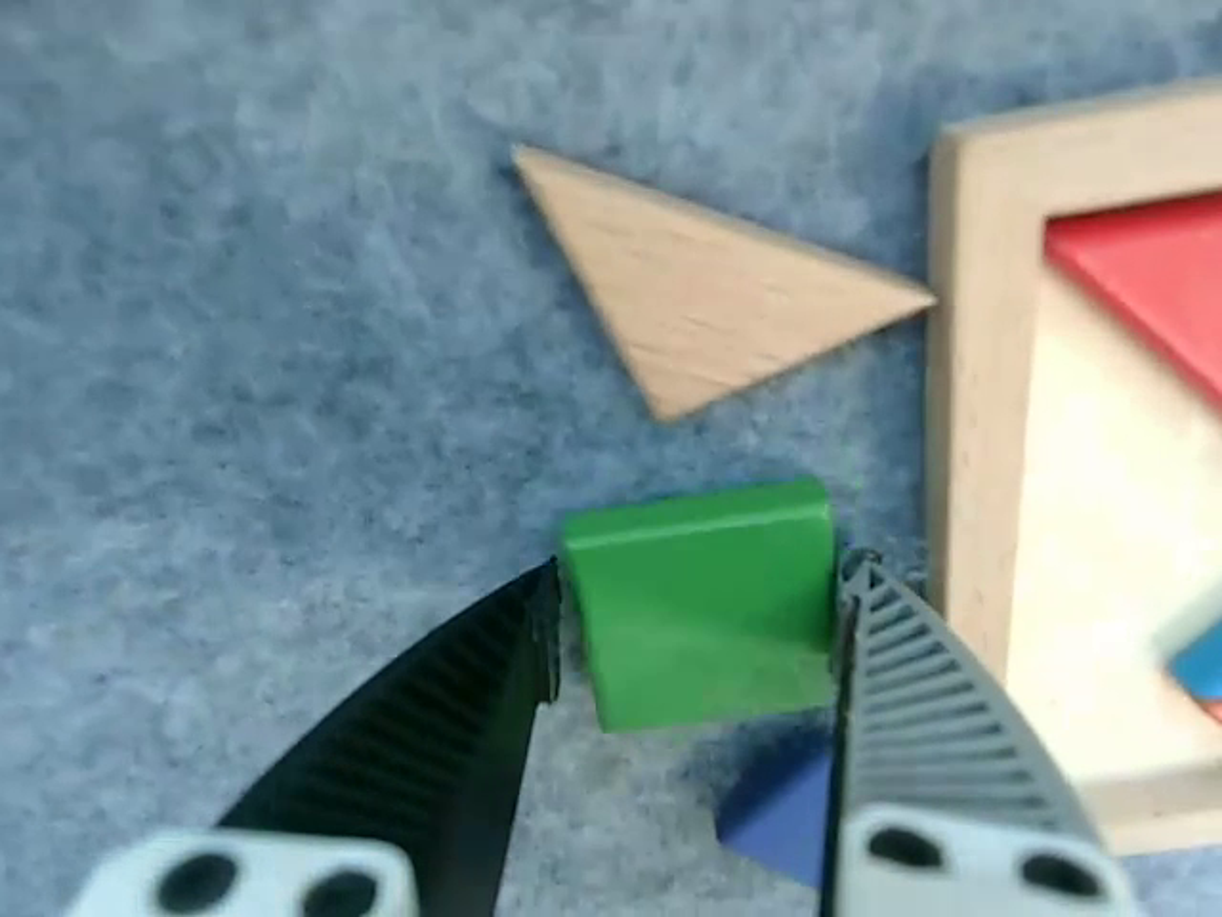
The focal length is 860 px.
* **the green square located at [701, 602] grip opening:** 3.4 cm
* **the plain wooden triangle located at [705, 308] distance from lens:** 9.5 cm
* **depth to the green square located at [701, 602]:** 11.6 cm
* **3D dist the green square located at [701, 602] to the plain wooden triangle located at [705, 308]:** 4.2 cm
